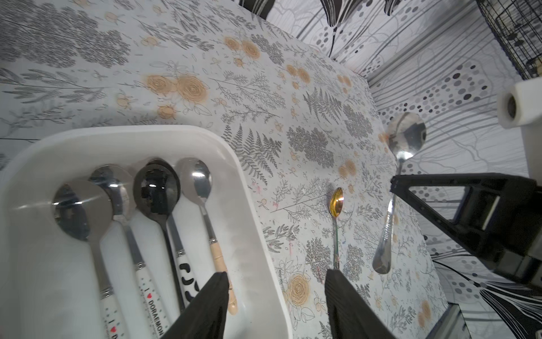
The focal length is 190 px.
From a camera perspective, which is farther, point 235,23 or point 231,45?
point 235,23

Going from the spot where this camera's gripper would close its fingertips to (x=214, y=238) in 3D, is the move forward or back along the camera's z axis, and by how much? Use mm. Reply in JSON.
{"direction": "forward", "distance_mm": 130}

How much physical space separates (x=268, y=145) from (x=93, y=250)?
0.244m

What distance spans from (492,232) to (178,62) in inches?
15.25

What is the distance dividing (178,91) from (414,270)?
0.626 meters

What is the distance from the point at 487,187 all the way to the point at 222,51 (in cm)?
38.3

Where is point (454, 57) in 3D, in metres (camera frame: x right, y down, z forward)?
(0.528, -0.313, 0.560)

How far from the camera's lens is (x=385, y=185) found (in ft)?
1.733

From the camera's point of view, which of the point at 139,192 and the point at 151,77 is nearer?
the point at 139,192

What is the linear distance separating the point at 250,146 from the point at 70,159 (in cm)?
20.4

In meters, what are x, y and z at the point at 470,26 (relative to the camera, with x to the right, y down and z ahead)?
(0.548, -0.378, 0.532)

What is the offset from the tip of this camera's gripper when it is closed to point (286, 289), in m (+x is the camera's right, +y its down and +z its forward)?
(0.017, 0.104, 0.170)

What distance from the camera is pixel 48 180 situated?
0.458 ft

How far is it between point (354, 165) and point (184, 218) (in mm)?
396

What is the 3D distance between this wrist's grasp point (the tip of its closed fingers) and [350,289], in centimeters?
3.6

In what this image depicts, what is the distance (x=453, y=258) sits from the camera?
22.15 inches

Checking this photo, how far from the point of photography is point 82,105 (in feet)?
0.655

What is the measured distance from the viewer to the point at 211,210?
9.32 inches

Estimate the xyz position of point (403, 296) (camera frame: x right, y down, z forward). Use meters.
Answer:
(0.282, 0.258, 0.415)

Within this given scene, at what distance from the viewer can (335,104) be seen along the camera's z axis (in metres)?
0.512

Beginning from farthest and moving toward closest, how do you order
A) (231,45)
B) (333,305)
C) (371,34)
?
(371,34) → (231,45) → (333,305)

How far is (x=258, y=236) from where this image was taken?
0.197 meters

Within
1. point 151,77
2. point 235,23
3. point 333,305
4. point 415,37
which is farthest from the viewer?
point 415,37

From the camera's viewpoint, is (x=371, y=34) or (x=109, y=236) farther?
(x=371, y=34)

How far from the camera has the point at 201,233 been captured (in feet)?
0.732

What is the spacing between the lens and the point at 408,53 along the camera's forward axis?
0.636m

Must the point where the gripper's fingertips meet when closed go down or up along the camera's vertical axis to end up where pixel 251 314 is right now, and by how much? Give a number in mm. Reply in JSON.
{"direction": "down", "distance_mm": 105}
